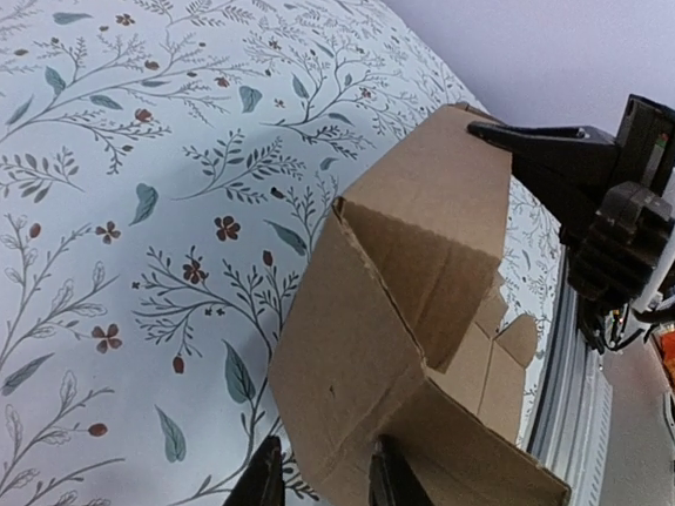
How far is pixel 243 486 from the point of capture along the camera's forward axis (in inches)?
2.70

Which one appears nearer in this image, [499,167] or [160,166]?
[499,167]

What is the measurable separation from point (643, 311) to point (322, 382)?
0.11 m

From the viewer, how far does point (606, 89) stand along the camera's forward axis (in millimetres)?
534

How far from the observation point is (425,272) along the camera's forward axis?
0.349 feet

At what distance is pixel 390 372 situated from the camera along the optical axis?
0.09 meters

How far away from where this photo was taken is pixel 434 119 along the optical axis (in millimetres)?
194

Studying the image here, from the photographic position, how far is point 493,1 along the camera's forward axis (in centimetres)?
55.6

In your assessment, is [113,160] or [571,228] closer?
[571,228]

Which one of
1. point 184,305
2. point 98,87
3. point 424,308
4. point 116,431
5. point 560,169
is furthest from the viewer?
point 98,87

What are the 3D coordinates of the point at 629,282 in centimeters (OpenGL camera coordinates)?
(8.6, -0.9, -9.6)

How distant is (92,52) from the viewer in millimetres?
219

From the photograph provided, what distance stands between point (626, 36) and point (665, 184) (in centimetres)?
56.6

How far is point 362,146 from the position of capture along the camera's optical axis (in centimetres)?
33.8

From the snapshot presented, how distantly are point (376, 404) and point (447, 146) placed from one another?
11.4cm

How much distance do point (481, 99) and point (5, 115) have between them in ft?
2.29

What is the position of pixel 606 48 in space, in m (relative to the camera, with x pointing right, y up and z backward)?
(0.445, 0.333, -0.497)

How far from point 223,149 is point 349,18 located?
34.8 cm

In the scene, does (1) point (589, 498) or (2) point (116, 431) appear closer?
(2) point (116, 431)

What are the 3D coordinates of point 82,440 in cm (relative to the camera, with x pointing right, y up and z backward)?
(-10.6, -7.9, -13.2)

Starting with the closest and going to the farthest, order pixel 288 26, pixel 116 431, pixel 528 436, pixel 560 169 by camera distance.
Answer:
pixel 116 431 < pixel 560 169 < pixel 528 436 < pixel 288 26

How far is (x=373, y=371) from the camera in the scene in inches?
3.69

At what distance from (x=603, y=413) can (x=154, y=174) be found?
534 mm
